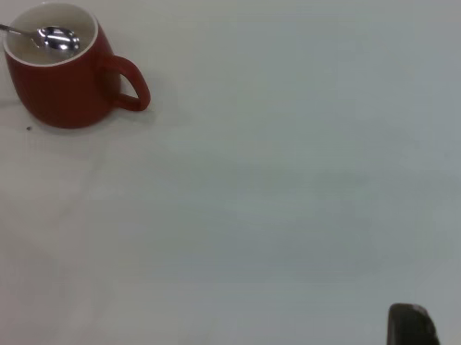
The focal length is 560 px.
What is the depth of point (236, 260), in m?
0.492
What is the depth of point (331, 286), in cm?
48.6
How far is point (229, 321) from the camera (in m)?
0.464
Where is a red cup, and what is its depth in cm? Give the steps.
Pixel: (60, 84)
Edges: (56, 2), (91, 124)
Size in the image = √((91 - 56)² + (124 - 2)²) = 127 px
Physical size ≈ 11.1 cm
Depth = focal length · physical size / size in the image = 560 · 11.1 / 127 = 48.9 cm
